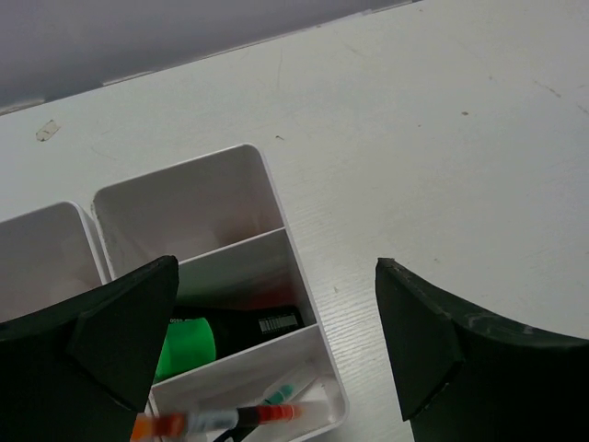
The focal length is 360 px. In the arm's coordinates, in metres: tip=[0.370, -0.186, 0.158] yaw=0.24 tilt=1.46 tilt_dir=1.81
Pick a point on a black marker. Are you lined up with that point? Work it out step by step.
Black marker: pixel (248, 322)
Going straight down, the gripper lands at: (283, 337)
Offset right in the picture ≈ -0.021 m
Offset up in the picture ≈ 0.006 m
Picture right, in the arm's axes = (cos(yaw), sin(yaw)) = (cos(0.24), sin(0.24)) = (0.971, 0.238)
Picture up, in the arm's axes = (-sin(yaw), cos(yaw)) = (-0.238, 0.971)
Move = offset right × picture right + offset up × picture up = -0.021 × (0.971, 0.238) + 0.006 × (-0.238, 0.971) = (-0.022, 0.001) m
New position = tip + move = (0.370, -0.186) + (-0.022, 0.001) = (0.348, -0.185) m
Distance to move = √((-0.022)² + 0.001²) = 0.022 m
Lined up (within 0.02 m)? 0.022 ≥ 0.02, so no
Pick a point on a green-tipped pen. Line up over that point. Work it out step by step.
Green-tipped pen: pixel (285, 391)
Going straight down, the gripper lands at: (283, 337)
Offset right in the picture ≈ 0.001 m
Offset up in the picture ≈ -0.027 m
Picture right, in the arm's axes = (cos(yaw), sin(yaw)) = (cos(0.24), sin(0.24)) = (0.971, 0.238)
Picture up, in the arm's axes = (-sin(yaw), cos(yaw)) = (-0.238, 0.971)
Move = offset right × picture right + offset up × picture up = 0.001 × (0.971, 0.238) + (-0.027) × (-0.238, 0.971) = (0.007, -0.026) m
New position = tip + move = (0.370, -0.186) + (0.007, -0.026) = (0.377, -0.212) m
Distance to move = √(0.007² + (-0.026)²) = 0.027 m
Lined up before the move (within 0.02 m)? 0.027 ≥ 0.02, so no
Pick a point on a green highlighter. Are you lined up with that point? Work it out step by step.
Green highlighter: pixel (184, 348)
Going straight down, the gripper lands at: (283, 337)
Offset right in the picture ≈ -0.051 m
Offset up in the picture ≈ -0.018 m
Picture right, in the arm's axes = (cos(yaw), sin(yaw)) = (cos(0.24), sin(0.24)) = (0.971, 0.238)
Picture up, in the arm's axes = (-sin(yaw), cos(yaw)) = (-0.238, 0.971)
Move = offset right × picture right + offset up × picture up = -0.051 × (0.971, 0.238) + (-0.018) × (-0.238, 0.971) = (-0.045, -0.030) m
New position = tip + move = (0.370, -0.186) + (-0.045, -0.030) = (0.325, -0.216) m
Distance to move = √((-0.045)² + (-0.030)²) = 0.054 m
Lined up (within 0.02 m)? 0.054 ≥ 0.02, so no
